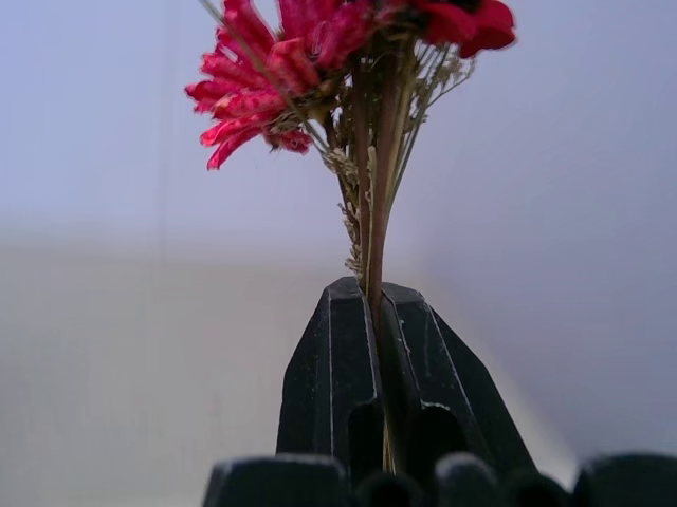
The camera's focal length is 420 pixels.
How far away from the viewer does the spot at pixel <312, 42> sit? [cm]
approximately 8.5 centimeters
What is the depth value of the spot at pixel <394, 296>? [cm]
approximately 8.4 centimeters
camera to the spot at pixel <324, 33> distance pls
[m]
approximately 0.083 meters
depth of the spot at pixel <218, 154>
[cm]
approximately 11.5 centimeters
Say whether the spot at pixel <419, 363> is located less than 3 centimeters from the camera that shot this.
no
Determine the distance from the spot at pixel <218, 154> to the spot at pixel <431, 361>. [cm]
approximately 8.1 centimeters
